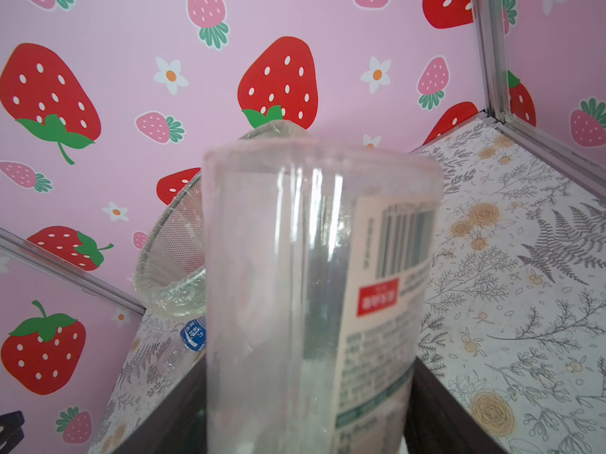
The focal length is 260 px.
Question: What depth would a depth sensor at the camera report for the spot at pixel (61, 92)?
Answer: Estimated at 20.2 in.

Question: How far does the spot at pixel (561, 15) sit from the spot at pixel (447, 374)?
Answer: roughly 18.9 in

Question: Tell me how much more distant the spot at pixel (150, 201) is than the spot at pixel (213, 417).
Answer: Depth difference is 23.8 in.

